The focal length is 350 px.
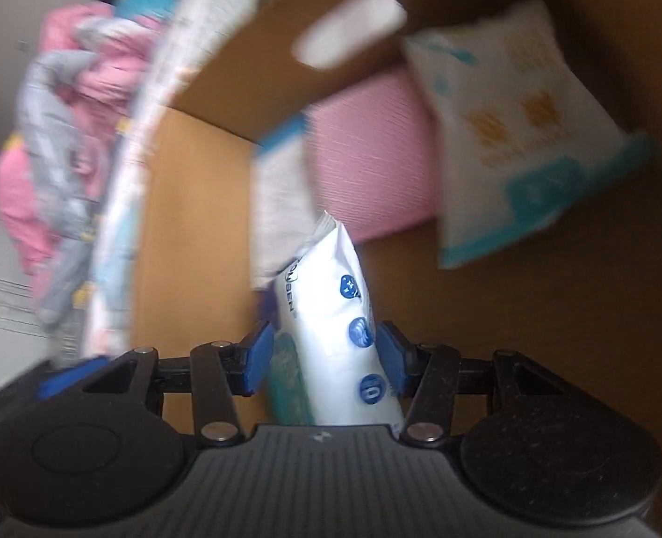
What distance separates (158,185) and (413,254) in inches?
6.68

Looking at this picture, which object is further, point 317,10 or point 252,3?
point 252,3

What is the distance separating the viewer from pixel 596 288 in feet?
0.411

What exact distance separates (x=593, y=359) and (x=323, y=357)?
0.121 meters

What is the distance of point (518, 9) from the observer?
110 millimetres

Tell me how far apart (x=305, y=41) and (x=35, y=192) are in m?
1.103

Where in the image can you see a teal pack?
(286, 377)

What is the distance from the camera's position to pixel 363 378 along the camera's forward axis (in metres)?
0.124

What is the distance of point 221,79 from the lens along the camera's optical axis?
0.208m

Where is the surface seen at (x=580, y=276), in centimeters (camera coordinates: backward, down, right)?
(-13.1, 0.5, 11.5)

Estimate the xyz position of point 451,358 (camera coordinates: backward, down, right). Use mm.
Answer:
(-88, 24, 33)

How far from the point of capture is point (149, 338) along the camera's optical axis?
0.604 ft

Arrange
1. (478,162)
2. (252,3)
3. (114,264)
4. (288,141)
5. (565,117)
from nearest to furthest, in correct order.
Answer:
(565,117) < (478,162) < (288,141) < (114,264) < (252,3)

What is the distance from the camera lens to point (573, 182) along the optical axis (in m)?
0.116

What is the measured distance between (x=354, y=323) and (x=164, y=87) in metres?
0.766

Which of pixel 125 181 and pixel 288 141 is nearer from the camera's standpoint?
pixel 288 141

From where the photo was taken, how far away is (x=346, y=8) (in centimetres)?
16.3

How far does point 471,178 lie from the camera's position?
148 millimetres
